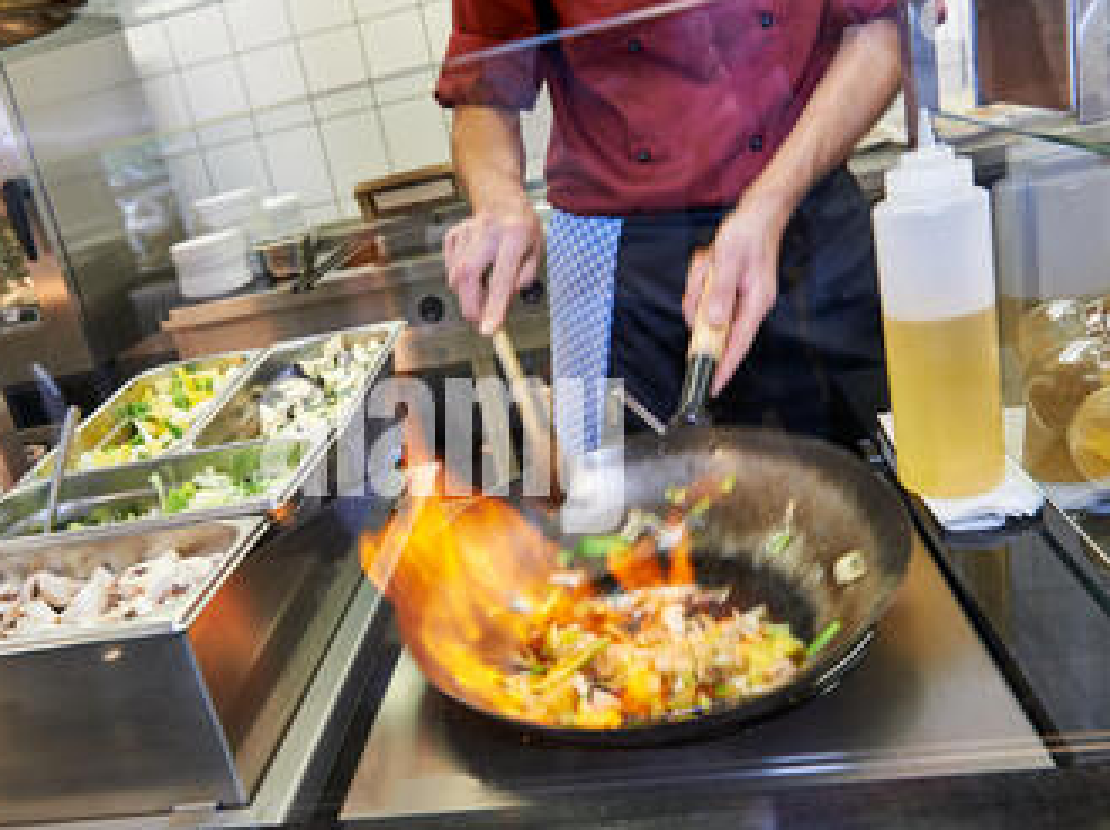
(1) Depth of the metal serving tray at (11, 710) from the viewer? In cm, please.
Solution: 93.6 centimeters, roughly.
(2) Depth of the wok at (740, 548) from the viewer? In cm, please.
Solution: 95.8 centimeters, roughly.
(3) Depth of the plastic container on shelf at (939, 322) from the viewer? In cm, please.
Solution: 88.4 centimeters, roughly.
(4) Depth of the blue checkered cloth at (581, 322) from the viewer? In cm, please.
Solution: 117.1 centimeters, roughly.
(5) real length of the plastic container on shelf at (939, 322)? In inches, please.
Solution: 10.1 inches or so.
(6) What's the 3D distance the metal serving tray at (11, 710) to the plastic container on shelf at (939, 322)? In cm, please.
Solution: I'd say 69.1 centimeters.
